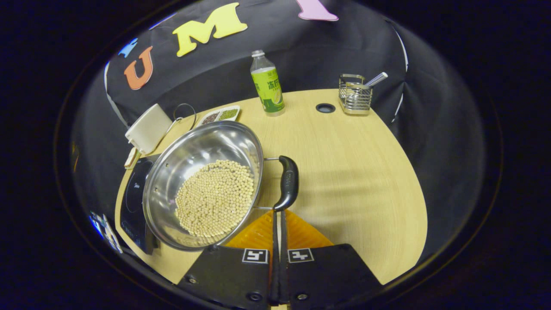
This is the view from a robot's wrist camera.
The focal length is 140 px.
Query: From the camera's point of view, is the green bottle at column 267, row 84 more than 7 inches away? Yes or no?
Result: Yes
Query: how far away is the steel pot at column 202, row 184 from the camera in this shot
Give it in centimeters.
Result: Around 24 centimeters
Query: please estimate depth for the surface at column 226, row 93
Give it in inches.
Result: Around 22 inches
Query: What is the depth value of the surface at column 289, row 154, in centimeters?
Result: Around 27 centimeters
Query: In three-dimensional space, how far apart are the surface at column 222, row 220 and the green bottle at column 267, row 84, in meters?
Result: Around 0.33 meters
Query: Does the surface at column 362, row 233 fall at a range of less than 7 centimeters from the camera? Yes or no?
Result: No
